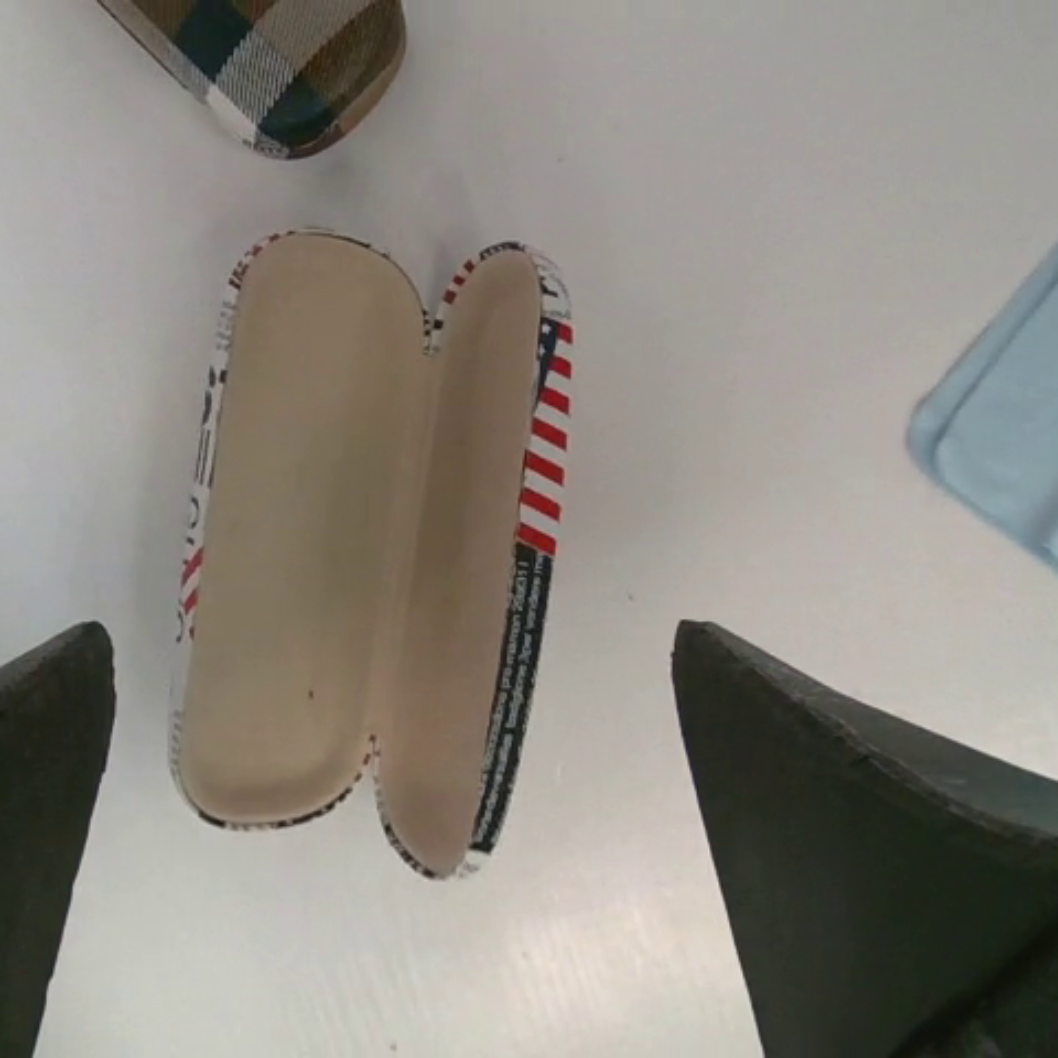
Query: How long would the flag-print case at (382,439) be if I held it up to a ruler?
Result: 0.149m
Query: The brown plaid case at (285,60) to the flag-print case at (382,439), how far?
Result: 0.102m
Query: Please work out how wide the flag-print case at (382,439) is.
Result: 0.090m
